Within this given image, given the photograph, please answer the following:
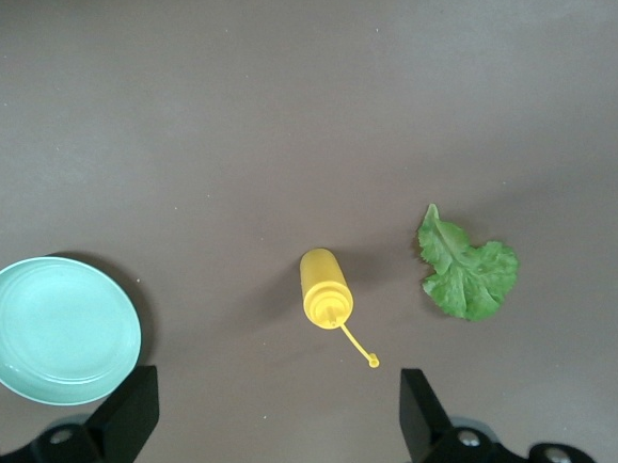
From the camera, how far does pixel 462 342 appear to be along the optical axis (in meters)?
0.569

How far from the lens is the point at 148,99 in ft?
1.565

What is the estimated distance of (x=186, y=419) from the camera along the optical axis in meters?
0.571

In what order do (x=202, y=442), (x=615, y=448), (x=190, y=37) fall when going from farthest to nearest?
(x=615, y=448), (x=202, y=442), (x=190, y=37)

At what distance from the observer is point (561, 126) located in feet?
1.673

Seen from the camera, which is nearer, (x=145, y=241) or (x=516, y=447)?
(x=145, y=241)

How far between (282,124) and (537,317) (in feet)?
1.418

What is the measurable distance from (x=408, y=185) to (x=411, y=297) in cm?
15.0

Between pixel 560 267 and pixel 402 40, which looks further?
pixel 560 267

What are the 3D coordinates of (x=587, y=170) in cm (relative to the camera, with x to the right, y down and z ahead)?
(35.8, -7.9, 52.4)

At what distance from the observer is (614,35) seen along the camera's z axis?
489 mm

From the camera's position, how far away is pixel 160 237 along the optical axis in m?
0.513

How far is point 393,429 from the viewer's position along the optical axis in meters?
0.593

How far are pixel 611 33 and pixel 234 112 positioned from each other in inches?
18.15

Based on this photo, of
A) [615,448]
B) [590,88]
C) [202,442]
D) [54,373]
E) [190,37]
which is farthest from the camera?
[615,448]

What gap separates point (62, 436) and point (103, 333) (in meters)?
0.479

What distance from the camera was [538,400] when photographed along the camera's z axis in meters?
0.595

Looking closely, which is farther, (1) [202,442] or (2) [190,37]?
(1) [202,442]

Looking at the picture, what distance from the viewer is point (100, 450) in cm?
11.1

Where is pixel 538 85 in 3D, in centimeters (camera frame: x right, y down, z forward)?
(28.0, -17.8, 49.8)

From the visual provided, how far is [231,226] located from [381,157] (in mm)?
205

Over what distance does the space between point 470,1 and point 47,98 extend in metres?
0.502

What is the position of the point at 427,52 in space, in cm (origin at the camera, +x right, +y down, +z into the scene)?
(14.0, -21.1, 48.2)
